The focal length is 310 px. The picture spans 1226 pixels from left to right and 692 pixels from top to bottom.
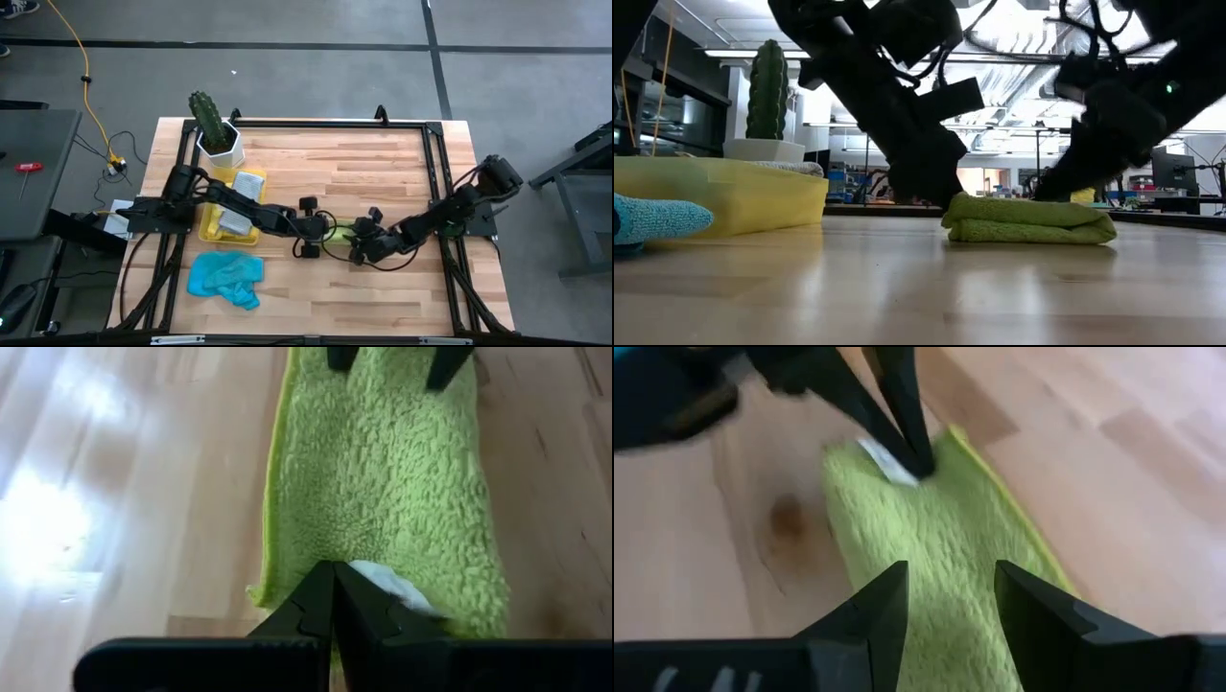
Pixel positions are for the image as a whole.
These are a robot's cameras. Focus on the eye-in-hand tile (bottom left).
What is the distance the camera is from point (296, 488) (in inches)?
4.56

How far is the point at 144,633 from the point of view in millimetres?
141

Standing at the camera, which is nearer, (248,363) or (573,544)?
(573,544)

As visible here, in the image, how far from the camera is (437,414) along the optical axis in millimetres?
116

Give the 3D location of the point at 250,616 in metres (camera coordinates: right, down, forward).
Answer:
(-0.024, 0.040, 0.132)

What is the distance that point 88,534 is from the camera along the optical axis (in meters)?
0.17

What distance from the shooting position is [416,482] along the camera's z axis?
112 millimetres

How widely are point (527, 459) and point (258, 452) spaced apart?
0.399ft

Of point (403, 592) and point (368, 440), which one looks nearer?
point (403, 592)

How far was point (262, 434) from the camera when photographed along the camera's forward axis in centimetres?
16.4

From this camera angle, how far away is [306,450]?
119mm

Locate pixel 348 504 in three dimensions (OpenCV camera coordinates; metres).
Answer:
(0.015, -0.007, 0.115)

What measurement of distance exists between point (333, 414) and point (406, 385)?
3.1 cm

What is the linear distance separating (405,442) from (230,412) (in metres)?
0.10

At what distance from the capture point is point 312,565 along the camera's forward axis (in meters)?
0.11

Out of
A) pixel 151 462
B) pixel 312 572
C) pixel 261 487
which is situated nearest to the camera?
pixel 312 572

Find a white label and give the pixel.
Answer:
[387, 584]

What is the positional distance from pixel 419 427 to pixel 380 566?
5.5cm
